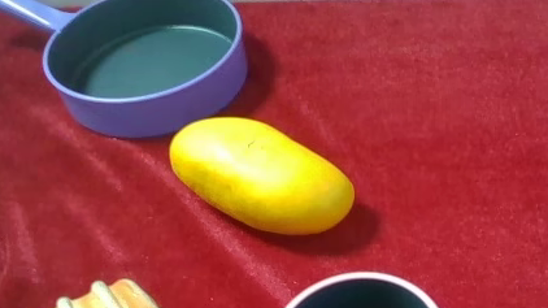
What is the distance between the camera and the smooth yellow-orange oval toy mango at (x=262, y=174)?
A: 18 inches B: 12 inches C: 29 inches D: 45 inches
A
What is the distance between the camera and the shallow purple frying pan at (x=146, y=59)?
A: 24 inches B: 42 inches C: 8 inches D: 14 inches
A
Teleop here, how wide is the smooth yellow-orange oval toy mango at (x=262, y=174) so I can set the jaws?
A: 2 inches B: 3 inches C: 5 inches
A
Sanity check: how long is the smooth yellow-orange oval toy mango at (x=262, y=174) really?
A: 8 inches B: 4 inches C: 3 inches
B
